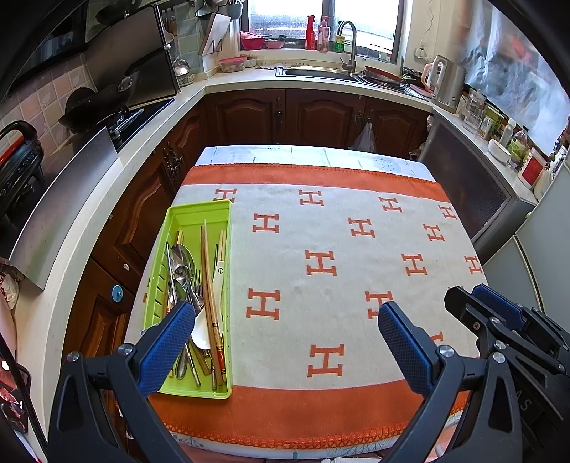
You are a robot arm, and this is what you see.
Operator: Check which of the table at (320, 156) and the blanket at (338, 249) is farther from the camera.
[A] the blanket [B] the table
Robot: [B]
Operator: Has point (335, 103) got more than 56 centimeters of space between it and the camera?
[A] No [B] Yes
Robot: [B]
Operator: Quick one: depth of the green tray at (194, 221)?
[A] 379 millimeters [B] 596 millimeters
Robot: [A]
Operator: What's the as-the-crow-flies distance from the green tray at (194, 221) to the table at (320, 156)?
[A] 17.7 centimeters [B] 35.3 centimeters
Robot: [B]
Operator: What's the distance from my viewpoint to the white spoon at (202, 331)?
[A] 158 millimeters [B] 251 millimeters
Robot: [B]
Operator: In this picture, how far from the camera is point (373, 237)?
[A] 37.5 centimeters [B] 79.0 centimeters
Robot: [A]
